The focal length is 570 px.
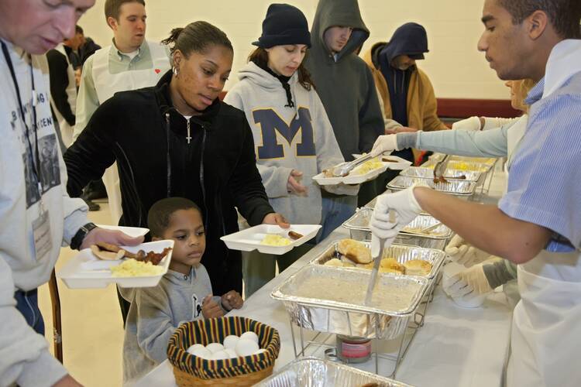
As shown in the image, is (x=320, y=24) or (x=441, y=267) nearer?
(x=441, y=267)

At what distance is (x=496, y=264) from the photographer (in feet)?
4.87

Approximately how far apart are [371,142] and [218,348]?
6.45 feet

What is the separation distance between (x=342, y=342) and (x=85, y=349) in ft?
6.01

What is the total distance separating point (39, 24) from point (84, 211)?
0.51 meters

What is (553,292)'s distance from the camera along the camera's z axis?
44.5 inches

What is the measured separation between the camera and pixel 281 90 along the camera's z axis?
2268mm

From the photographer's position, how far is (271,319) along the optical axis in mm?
1408

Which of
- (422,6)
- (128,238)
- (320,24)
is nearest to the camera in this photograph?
(128,238)

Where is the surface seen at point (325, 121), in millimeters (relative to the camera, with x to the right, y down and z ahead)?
(150, -307, 2402)

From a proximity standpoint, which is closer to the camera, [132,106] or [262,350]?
[262,350]

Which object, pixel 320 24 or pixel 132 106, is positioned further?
pixel 320 24

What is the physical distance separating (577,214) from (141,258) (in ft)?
2.73

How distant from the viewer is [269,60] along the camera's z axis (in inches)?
89.1

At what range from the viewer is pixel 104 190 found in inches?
211

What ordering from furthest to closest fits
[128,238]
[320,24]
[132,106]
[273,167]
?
[320,24]
[273,167]
[132,106]
[128,238]

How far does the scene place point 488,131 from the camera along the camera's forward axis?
2.08 meters

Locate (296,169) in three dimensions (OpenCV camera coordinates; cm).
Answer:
(2, -9, 226)

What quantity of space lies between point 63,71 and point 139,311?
3586 mm

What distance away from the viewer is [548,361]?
1.13 metres

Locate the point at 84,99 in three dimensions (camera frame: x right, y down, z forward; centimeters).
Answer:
(-111, -51, 304)

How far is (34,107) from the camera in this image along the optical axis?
3.28 ft

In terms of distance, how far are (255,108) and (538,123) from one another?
136 centimetres
